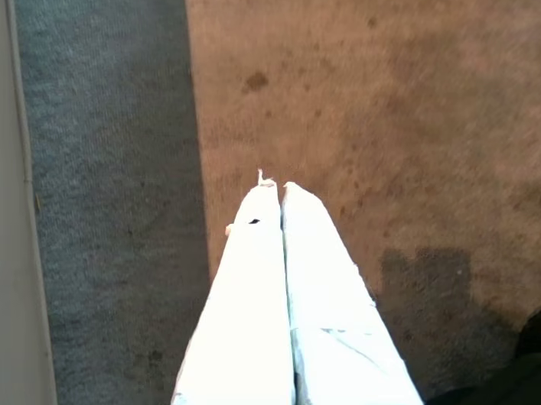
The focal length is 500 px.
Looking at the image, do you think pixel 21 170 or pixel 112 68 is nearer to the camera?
pixel 21 170

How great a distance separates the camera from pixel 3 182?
315mm

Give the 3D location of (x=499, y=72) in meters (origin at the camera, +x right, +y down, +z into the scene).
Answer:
(0.239, -0.137, 0.547)

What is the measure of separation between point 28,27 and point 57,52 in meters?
0.042

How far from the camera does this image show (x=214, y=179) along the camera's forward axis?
0.537 m

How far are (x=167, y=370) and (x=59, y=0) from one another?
0.421 meters

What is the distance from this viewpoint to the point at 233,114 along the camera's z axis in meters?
0.535

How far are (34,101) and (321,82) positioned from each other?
31.1cm

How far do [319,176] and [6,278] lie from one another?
33.3 cm

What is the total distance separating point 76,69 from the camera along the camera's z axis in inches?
20.60

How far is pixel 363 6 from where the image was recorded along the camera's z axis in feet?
1.764

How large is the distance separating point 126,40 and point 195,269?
0.844 feet

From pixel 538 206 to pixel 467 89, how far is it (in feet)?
0.489

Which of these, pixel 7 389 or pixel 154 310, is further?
pixel 154 310

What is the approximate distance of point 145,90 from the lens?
529 mm

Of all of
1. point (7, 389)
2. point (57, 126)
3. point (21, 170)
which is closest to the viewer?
point (7, 389)

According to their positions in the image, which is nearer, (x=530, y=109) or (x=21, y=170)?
(x=21, y=170)

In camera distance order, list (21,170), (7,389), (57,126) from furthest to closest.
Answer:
(57,126) → (21,170) → (7,389)

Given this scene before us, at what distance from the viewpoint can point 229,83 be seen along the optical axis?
1.751ft

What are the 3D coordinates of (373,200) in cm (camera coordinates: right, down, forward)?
(10.9, -0.1, 54.7)

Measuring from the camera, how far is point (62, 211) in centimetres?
52.8

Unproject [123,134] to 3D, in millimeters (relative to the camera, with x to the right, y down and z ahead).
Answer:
(-160, -73, 529)

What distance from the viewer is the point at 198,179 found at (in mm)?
536
